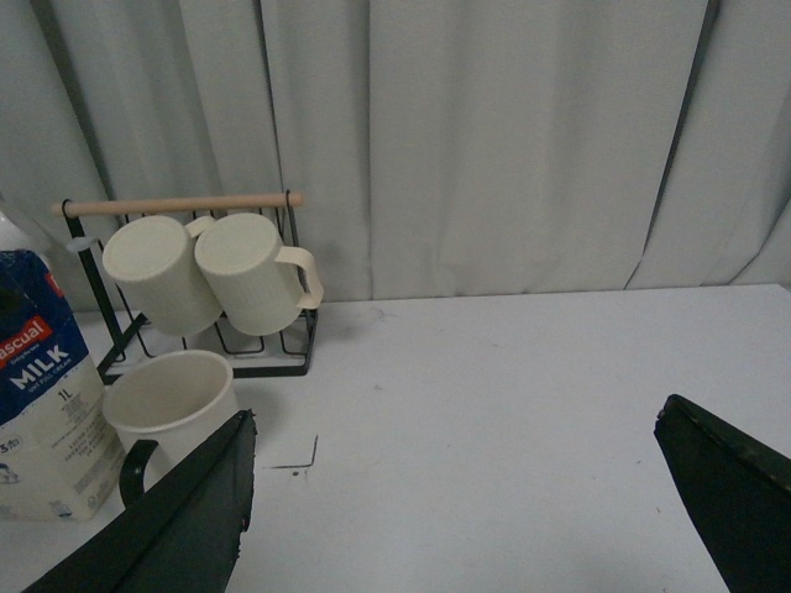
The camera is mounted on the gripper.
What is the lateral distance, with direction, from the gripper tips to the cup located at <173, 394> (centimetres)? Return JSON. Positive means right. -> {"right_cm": -20.2}
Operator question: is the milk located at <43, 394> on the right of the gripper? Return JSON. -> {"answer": false}
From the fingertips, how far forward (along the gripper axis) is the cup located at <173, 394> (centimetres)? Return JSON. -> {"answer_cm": 25.1}
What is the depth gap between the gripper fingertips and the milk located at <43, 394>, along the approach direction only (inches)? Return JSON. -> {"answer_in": 7.0}
